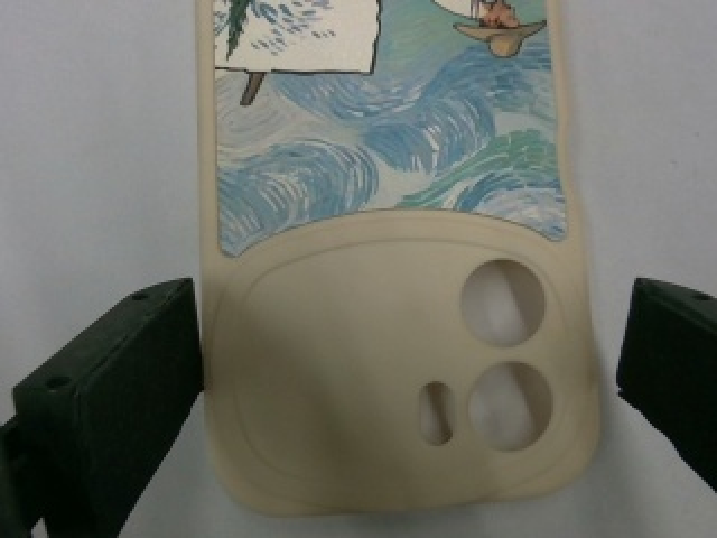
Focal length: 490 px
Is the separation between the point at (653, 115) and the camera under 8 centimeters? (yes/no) no
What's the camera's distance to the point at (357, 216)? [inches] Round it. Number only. 3
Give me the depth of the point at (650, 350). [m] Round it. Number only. 0.08
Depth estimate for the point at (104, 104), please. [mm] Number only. 119
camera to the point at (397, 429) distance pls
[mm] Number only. 80
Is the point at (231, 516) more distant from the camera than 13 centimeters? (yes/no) no
